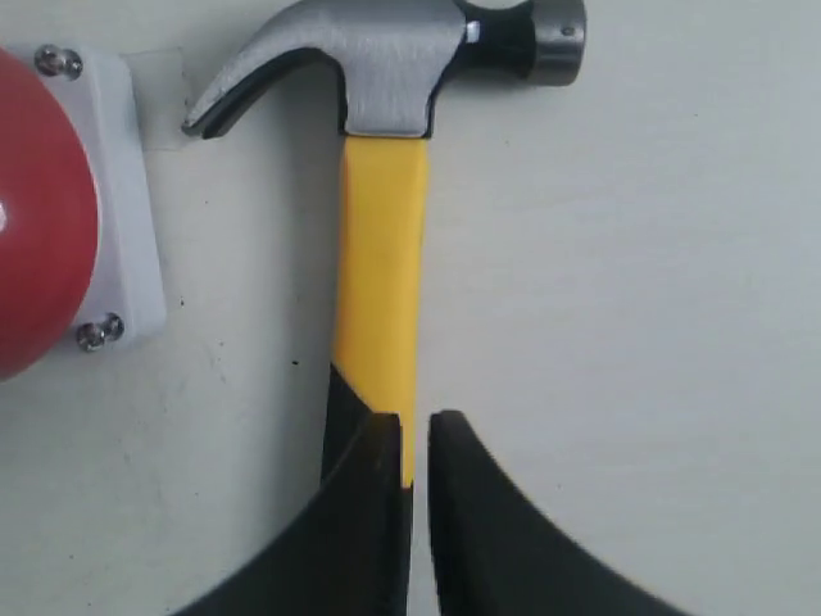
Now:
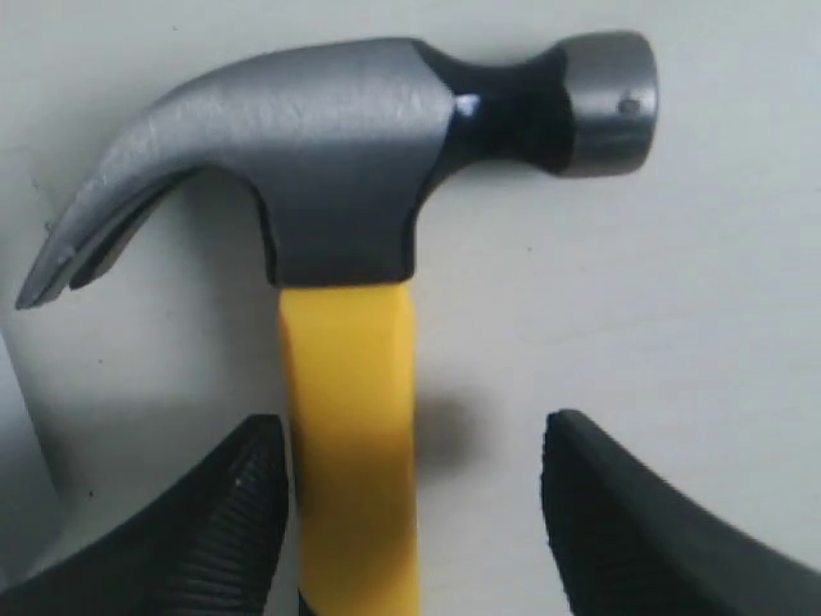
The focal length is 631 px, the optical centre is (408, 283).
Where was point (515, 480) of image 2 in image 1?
[484, 313]
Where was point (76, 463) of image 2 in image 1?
[177, 277]
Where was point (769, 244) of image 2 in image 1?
[661, 155]
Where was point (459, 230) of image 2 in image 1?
[460, 129]
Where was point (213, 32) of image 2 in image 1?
out of view
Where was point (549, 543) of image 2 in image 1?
on the gripper
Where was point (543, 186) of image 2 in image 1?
[517, 104]
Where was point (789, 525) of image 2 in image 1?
[673, 363]
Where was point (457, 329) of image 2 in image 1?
[453, 198]
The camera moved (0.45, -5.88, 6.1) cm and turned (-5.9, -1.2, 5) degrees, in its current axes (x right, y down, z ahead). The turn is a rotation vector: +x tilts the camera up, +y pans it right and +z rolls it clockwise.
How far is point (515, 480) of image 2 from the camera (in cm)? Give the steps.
Same point in image 1: (484, 313)
Lens distortion: small
Without the rotation = (484, 313) rotated by (5.9, 1.2, -5) degrees = (497, 241)
Parallax in y = 241 - 480 = -239 px
Pixels from centre = 241 - 283 = -42 px
Depth = (focal length * move down - pixels from centre * move ahead) / parallax = (631 * (-5.88) - (-42) * 6.1) / (-239) = (-3710.28 - (-256.2)) / (-239) = -3454.08 / (-239) = 14.5 cm
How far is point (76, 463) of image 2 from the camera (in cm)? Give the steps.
Same point in image 1: (177, 277)
Lens distortion: small
Without the rotation = (177, 277) rotated by (5.9, 1.2, -5) degrees = (188, 232)
Parallax in y = 232 - 463 = -231 px
Pixels from centre = 232 - 283 = -51 px
Depth = (focal length * move down - pixels from centre * move ahead) / parallax = (631 * (-5.88) - (-51) * 6.1) / (-231) = (-3710.28 - (-311.1)) / (-231) = -3399.18 / (-231) = 14.7 cm
